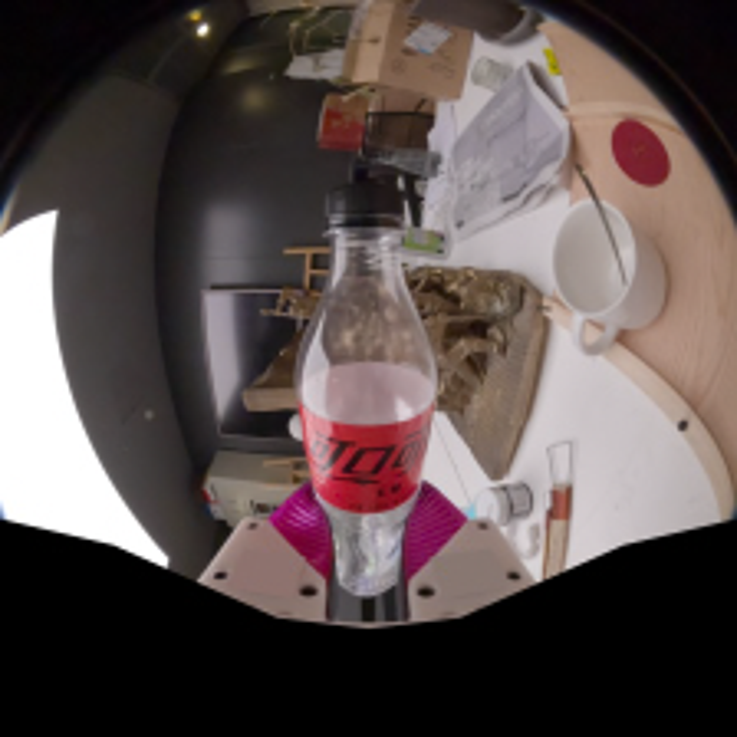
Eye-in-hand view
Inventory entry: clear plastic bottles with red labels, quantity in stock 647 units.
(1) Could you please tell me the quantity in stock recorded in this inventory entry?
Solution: 647 units
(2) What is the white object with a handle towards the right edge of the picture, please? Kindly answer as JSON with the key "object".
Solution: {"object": "mug"}
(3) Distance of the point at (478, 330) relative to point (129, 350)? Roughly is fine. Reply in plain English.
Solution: 2.5 metres
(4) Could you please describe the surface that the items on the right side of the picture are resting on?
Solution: They are resting on a white surface with a light wooden section beside it.
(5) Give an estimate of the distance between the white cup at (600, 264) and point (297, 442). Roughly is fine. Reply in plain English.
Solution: 3.0 metres or so.
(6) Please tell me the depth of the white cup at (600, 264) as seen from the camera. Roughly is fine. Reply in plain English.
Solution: Looks like 0.2 metres.
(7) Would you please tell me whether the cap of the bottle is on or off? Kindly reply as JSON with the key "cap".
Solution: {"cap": "on"}
